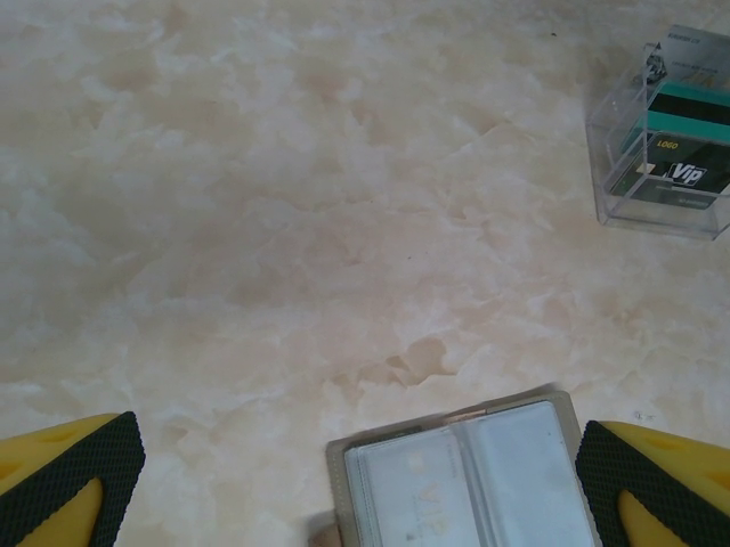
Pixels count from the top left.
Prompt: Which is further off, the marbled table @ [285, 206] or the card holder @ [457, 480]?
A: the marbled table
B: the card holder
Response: A: the marbled table

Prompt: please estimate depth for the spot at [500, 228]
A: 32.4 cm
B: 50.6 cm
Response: A: 32.4 cm

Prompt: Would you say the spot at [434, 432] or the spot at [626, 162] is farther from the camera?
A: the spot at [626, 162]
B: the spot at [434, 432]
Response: A: the spot at [626, 162]

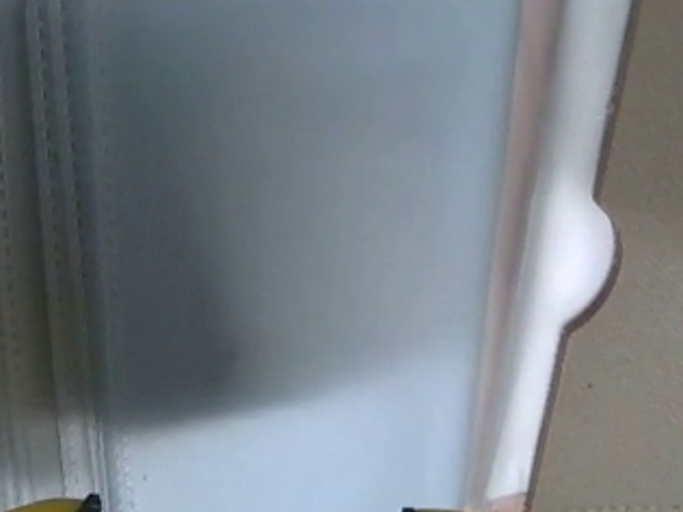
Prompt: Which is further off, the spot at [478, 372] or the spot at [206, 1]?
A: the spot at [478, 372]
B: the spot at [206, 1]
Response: A: the spot at [478, 372]

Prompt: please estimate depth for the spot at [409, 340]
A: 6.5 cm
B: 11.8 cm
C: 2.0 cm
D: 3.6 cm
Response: B: 11.8 cm

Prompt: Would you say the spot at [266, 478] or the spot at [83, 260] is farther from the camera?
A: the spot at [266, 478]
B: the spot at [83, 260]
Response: A: the spot at [266, 478]

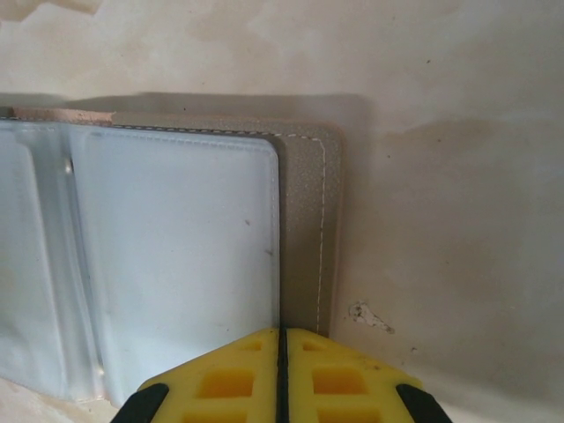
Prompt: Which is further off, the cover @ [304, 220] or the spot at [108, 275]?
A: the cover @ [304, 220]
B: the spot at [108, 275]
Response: B: the spot at [108, 275]

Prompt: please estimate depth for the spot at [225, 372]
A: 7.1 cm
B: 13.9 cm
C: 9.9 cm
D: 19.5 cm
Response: A: 7.1 cm

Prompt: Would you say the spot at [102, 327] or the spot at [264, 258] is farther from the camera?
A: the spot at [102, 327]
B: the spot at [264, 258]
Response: A: the spot at [102, 327]

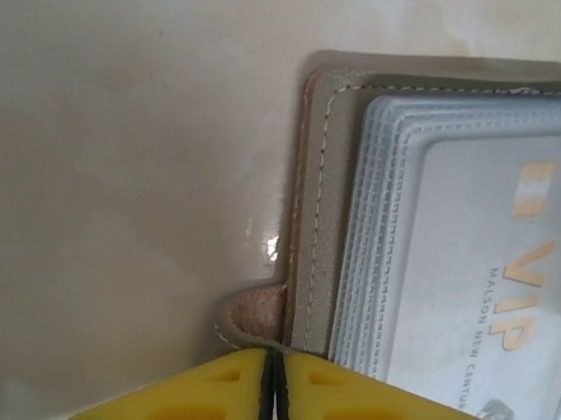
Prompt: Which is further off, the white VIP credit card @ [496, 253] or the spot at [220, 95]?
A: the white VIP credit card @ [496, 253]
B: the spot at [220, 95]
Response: A: the white VIP credit card @ [496, 253]

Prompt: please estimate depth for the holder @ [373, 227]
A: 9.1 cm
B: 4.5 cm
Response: A: 9.1 cm

